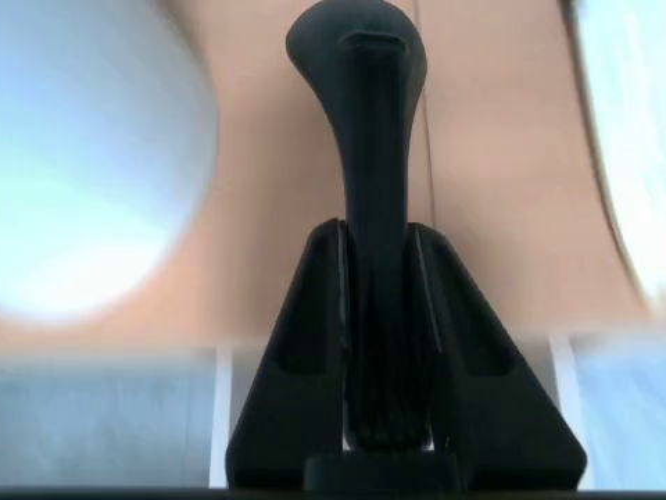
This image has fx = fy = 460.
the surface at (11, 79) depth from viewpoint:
13.3 centimeters
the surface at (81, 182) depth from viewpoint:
16.5 centimeters
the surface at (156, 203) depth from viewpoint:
20.3 centimeters
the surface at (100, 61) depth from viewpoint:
15.8 centimeters
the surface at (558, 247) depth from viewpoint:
18.8 centimeters
